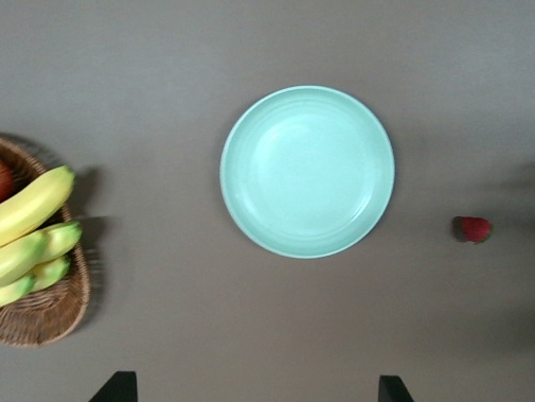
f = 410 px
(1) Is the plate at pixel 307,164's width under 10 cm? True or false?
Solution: false
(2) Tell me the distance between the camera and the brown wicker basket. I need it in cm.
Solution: 55.3 cm
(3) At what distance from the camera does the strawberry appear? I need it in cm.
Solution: 48.7 cm
